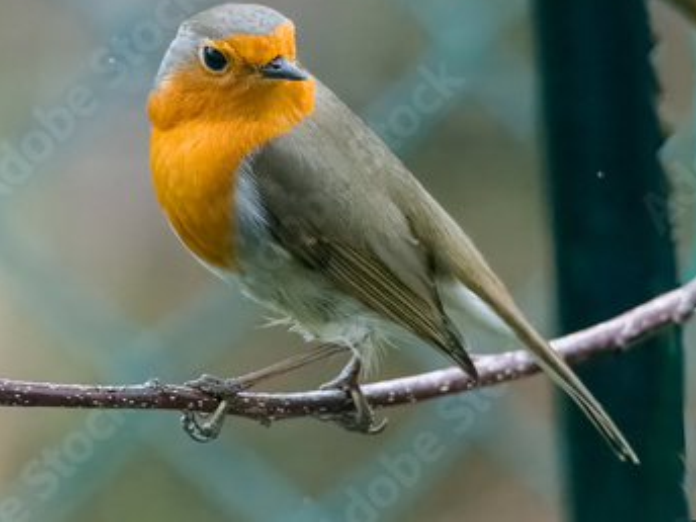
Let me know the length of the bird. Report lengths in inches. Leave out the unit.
5
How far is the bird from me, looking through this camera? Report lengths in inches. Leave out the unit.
16
